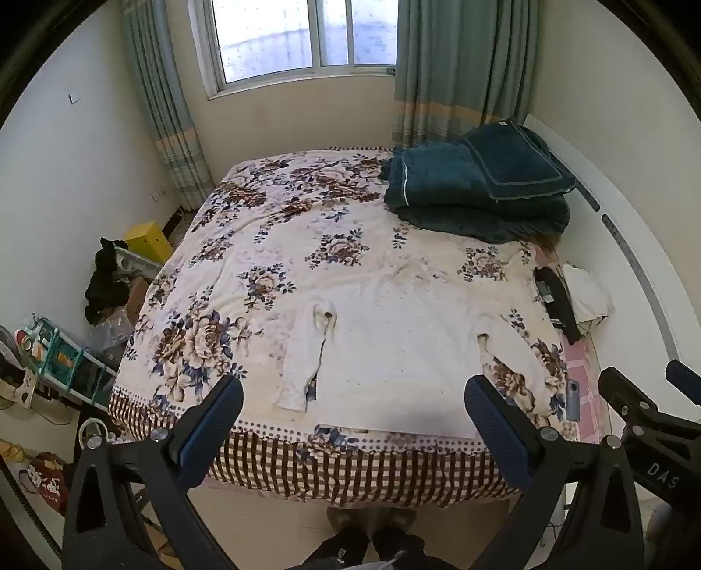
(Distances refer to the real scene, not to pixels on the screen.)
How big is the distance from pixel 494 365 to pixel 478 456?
0.066m

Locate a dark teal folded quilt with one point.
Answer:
(473,189)

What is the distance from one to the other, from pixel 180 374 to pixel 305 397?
0.342ft

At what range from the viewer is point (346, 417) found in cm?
14.9

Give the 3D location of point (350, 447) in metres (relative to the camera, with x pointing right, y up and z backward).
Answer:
(-0.001, -0.086, -0.137)

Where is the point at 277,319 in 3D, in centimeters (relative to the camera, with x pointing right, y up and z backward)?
(-5.6, -1.7, -20.0)

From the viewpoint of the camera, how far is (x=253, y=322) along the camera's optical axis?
199 millimetres

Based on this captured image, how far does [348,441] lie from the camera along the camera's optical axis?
140 mm

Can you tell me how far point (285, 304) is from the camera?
0.210 m

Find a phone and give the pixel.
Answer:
(573,399)

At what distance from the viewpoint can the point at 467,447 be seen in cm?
13.0

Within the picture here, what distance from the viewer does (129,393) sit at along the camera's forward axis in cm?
15.7

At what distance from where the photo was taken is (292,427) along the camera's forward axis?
146 mm

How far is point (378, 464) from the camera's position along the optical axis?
13.0 cm
